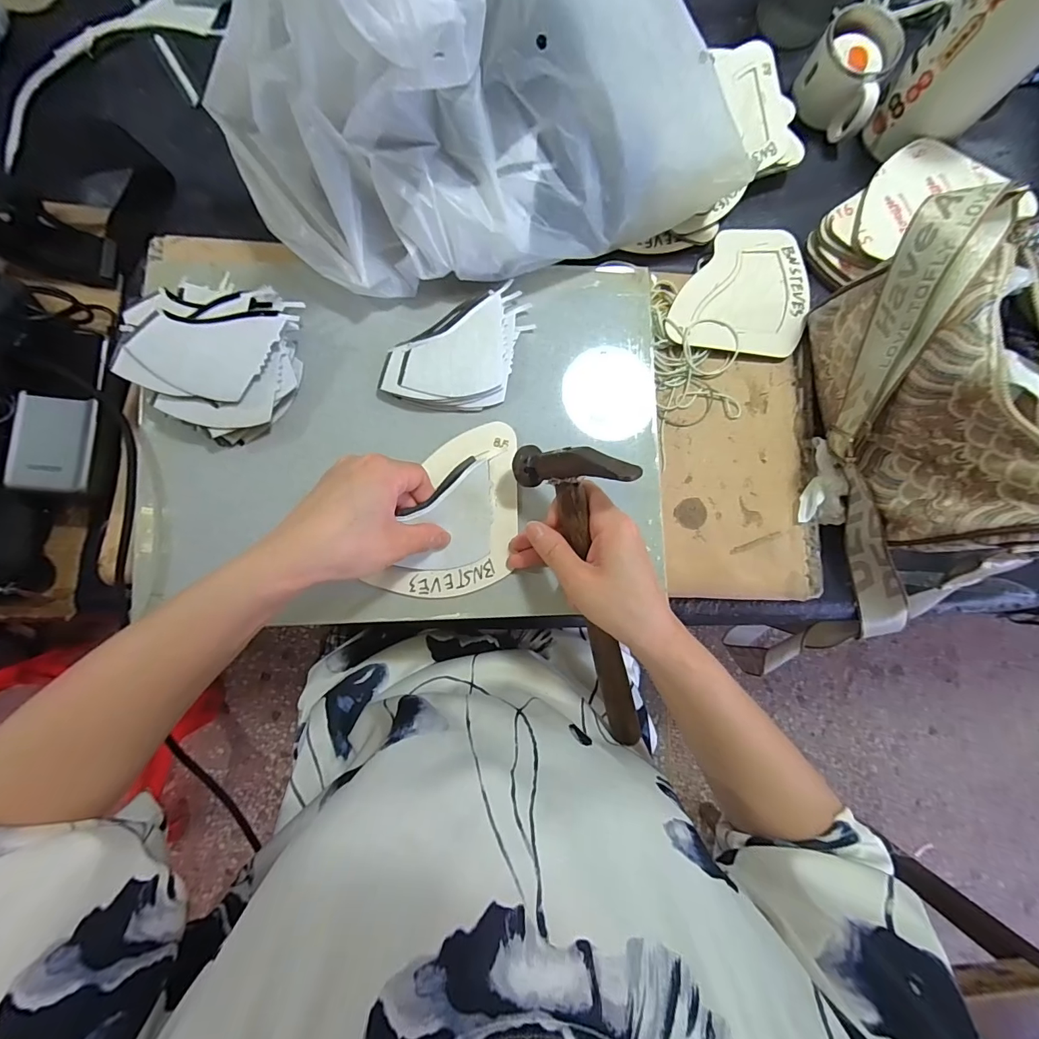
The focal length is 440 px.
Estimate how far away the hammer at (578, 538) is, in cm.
31.3
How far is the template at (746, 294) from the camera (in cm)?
38.9
